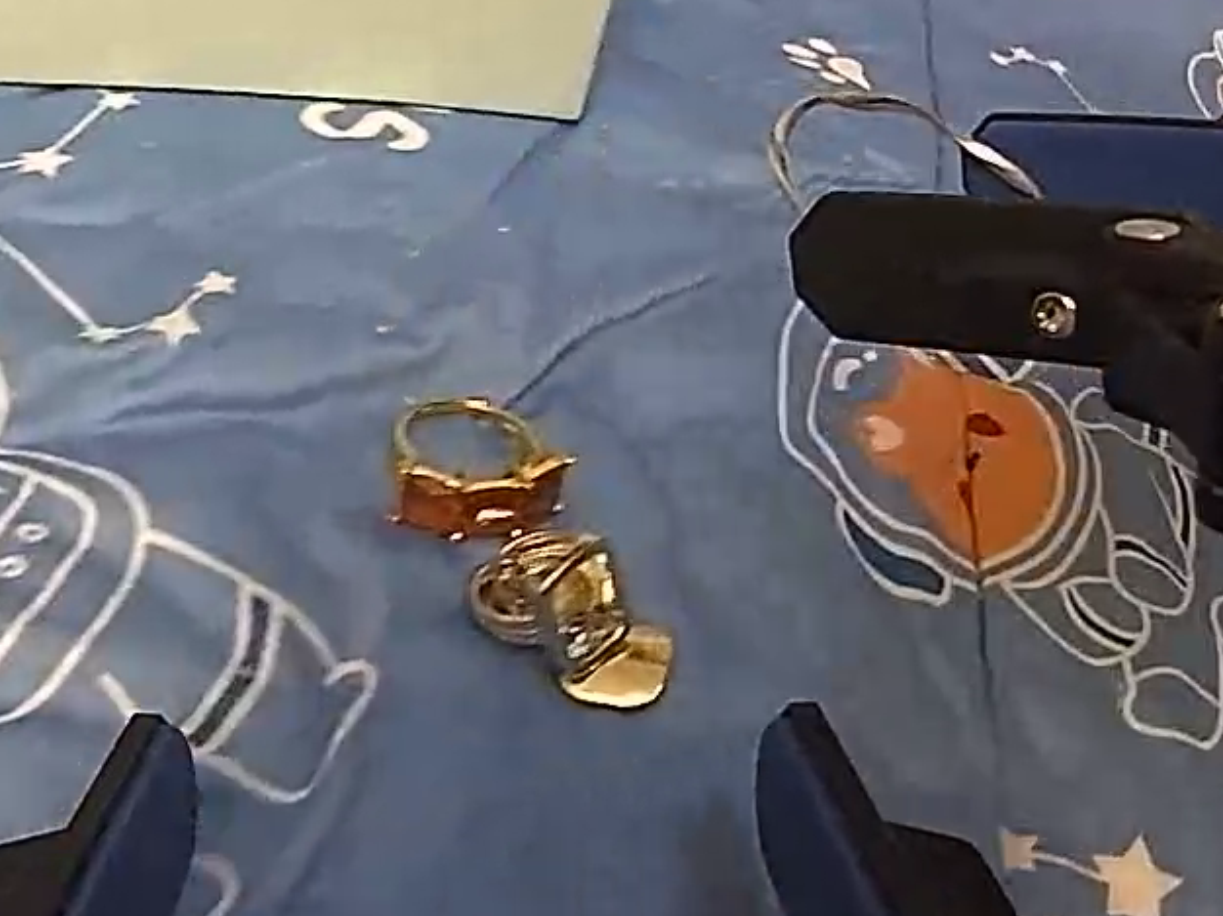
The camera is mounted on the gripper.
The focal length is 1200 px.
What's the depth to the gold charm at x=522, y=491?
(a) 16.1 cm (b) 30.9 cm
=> (a) 16.1 cm
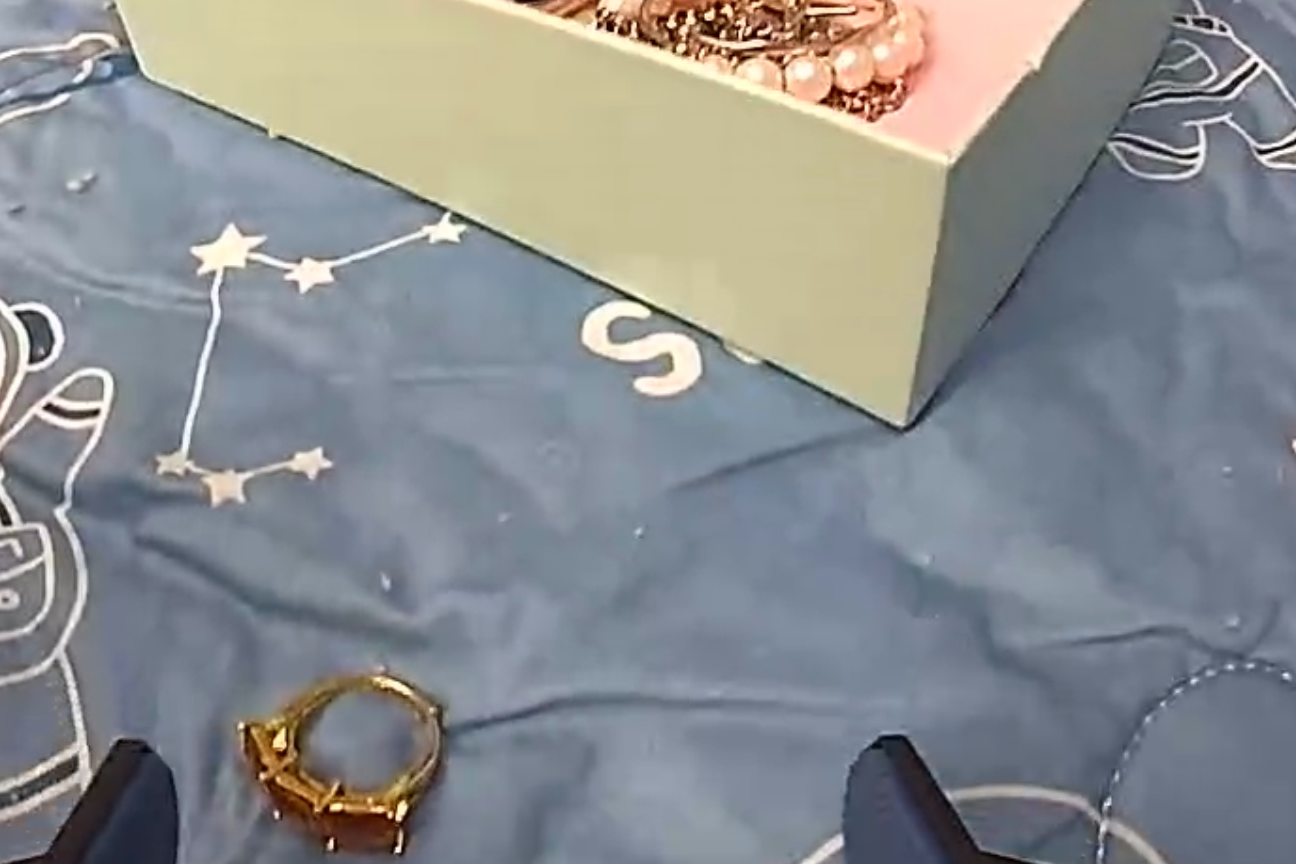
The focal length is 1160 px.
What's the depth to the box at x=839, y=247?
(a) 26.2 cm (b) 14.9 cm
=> (b) 14.9 cm
